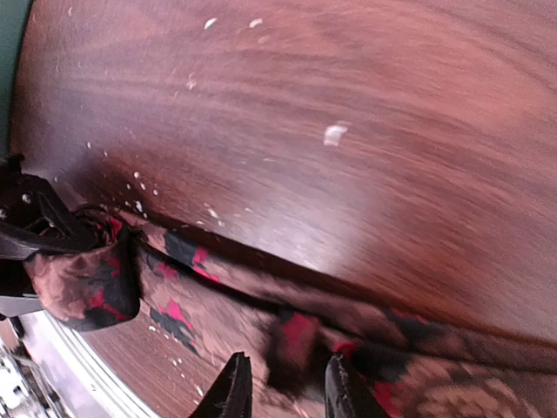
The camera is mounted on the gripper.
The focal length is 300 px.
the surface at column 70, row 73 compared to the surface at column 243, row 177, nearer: the surface at column 243, row 177
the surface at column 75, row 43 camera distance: 14.8 centimeters
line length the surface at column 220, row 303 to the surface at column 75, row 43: 19.6 centimeters
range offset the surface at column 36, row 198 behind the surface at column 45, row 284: 3.1 centimeters
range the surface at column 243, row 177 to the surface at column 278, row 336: 5.6 centimeters
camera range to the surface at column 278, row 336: 9.2 centimeters
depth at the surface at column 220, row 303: 10.6 centimeters
